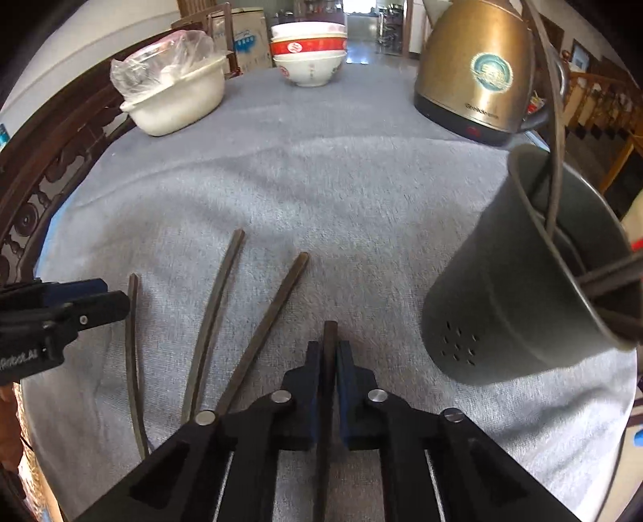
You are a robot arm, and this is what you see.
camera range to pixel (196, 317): 13.6 centimeters
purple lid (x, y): Not in view
